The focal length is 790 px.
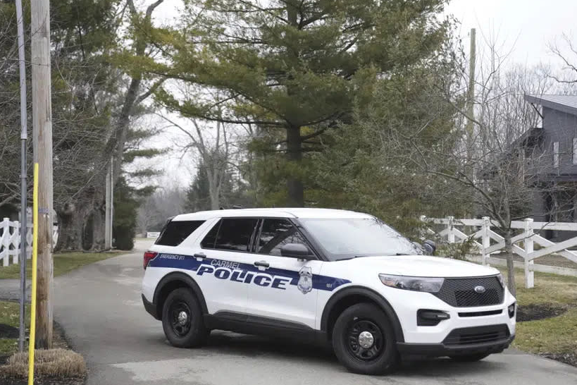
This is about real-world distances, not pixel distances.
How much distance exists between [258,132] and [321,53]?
433 inches

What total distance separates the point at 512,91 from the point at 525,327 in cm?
422

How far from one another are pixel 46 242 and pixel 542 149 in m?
10.1

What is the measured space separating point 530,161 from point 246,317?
6.00 m

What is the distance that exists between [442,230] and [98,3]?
11862 mm

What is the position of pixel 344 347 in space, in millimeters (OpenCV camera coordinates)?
(578, 1607, 8116)

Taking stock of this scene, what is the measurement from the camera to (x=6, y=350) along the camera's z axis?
33.3ft

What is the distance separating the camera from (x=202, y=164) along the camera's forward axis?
64.3 meters

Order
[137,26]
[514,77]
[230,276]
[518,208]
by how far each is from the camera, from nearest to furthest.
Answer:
[230,276]
[514,77]
[518,208]
[137,26]

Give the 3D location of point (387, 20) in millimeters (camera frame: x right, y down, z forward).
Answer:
(2646, -4617, 21087)

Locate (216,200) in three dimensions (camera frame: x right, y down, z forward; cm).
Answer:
(-552, 63, 6045)

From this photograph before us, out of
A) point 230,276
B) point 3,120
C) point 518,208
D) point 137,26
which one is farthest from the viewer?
point 137,26

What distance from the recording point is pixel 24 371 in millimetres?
7483

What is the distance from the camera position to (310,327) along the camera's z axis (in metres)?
8.47

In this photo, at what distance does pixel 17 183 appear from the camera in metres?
13.1

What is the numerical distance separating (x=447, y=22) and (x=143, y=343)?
1255 centimetres

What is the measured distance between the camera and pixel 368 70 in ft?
67.8

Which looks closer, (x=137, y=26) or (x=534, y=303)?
(x=534, y=303)

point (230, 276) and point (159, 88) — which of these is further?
point (159, 88)

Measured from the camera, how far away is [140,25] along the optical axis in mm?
23232

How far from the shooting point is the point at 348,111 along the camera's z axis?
2155cm

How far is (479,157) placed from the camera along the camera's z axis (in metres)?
13.3

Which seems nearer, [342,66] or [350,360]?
[350,360]
